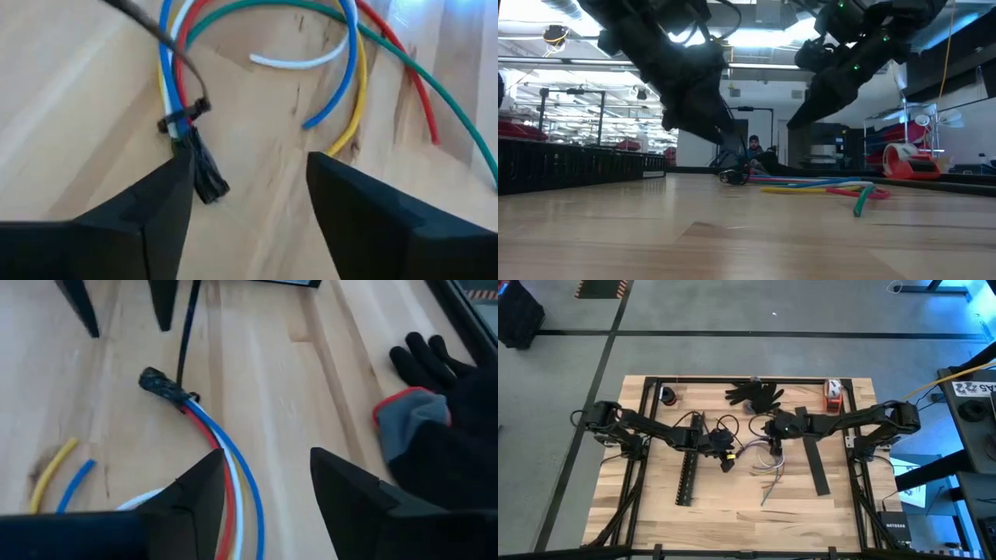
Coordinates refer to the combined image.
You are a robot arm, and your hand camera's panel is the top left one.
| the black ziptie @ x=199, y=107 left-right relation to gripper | left |
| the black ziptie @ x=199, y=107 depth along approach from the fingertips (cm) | 6.2 |
